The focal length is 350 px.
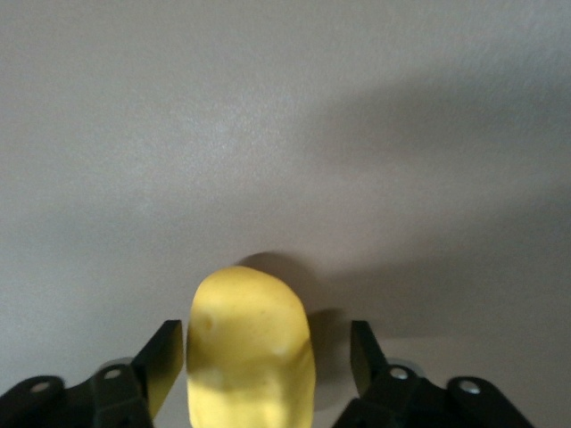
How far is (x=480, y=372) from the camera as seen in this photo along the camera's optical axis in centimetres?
15.9

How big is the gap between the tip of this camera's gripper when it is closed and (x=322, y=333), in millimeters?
29

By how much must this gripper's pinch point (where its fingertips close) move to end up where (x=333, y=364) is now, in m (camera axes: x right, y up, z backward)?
(0.033, -0.013, -0.012)

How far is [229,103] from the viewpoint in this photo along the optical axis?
0.157m

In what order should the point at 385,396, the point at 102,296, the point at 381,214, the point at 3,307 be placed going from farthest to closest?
the point at 3,307 → the point at 102,296 → the point at 381,214 → the point at 385,396

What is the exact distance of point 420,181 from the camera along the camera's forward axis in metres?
0.146

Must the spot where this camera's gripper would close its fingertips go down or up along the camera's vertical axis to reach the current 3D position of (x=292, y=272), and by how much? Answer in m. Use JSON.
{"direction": "up", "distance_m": 0.036}

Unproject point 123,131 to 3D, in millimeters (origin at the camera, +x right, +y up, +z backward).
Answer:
(-83, 44, -173)

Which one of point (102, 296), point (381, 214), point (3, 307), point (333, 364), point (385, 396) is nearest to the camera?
point (385, 396)

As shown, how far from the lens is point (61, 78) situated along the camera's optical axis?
0.175 metres

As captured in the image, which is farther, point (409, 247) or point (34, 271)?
point (34, 271)

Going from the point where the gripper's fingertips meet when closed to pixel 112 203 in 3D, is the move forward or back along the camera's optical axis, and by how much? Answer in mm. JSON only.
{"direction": "forward", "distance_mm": 20}

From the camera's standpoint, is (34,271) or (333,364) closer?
(333,364)

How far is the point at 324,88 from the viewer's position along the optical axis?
0.147 metres

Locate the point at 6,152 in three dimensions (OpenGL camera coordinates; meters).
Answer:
(-0.159, 0.037, -0.193)

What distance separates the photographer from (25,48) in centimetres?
17.5

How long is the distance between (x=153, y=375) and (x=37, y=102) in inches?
6.14

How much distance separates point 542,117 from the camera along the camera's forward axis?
0.428 feet

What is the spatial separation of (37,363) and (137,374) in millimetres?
166

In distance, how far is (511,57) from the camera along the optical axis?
12.8cm

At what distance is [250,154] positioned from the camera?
0.161 m

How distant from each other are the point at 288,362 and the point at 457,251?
86 mm

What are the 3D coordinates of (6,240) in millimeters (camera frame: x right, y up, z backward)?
(-171, -14, -209)

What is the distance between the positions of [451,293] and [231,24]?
0.503 ft

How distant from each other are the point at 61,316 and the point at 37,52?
0.151 metres

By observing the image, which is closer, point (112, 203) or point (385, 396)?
point (385, 396)

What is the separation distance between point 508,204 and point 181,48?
0.157 m
